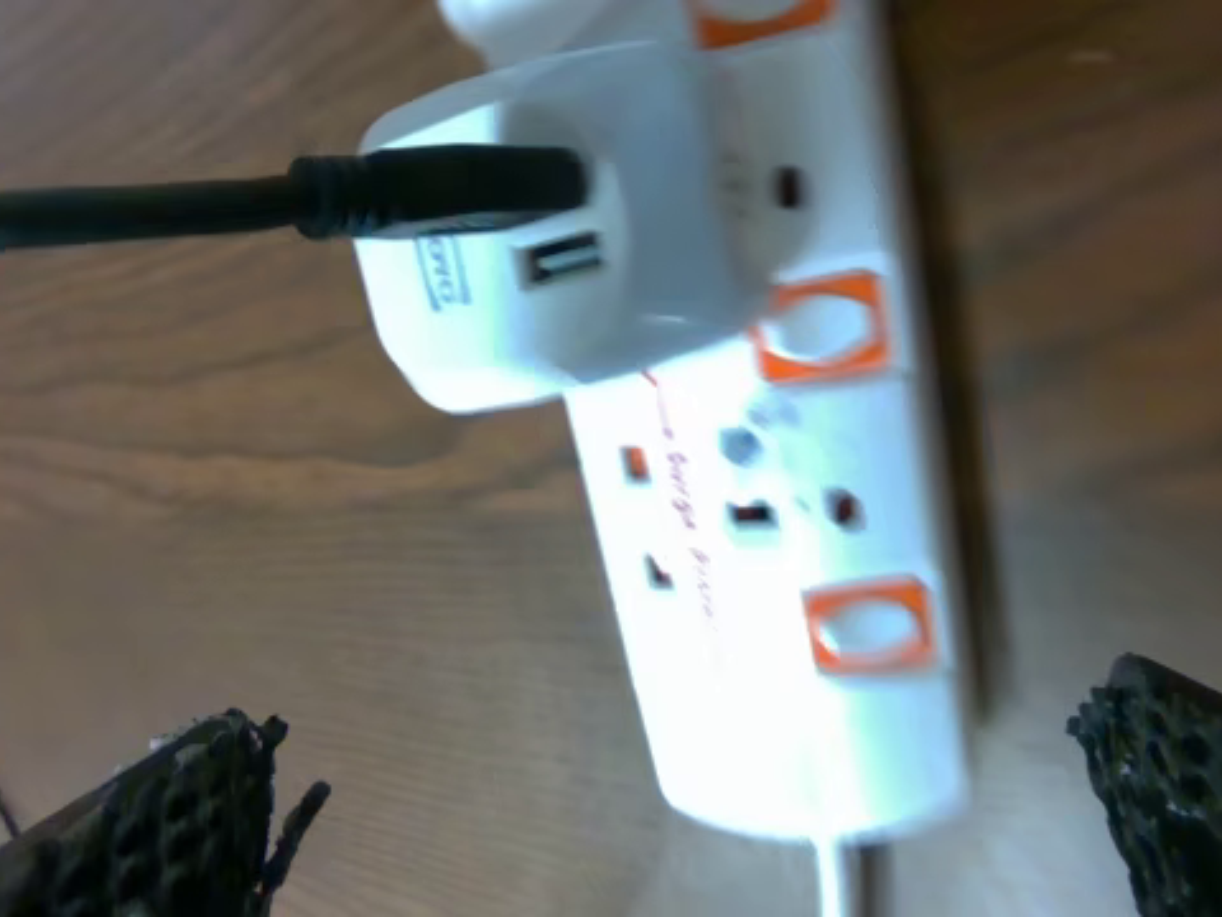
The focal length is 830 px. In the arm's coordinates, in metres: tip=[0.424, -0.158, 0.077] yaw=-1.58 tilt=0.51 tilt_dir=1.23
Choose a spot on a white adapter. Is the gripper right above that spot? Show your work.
White adapter: pixel (530, 309)
Where the gripper would land: (812, 568)
Error right in the image ~ -0.033 m
Error up in the image ~ 0.047 m
Image right, in the arm's axes = (cos(yaw), sin(yaw)) = (cos(-1.58), sin(-1.58)) = (-0.009, -1.000)
Image up, in the arm's axes = (-sin(yaw), cos(yaw)) = (1.000, -0.009)
Move = error right * image right + error up * image up = -0.033 * (-0.009, -1.000) + 0.047 * (1.000, -0.009) = (0.047, 0.033) m
New position = tip + move = (0.424, -0.158) + (0.047, 0.033) = (0.471, -0.125) m
Length of the move = sqrt(0.047**2 + 0.033**2) = 0.057 m
Lined up (within 0.02 m)? 0.057 >= 0.02, so no
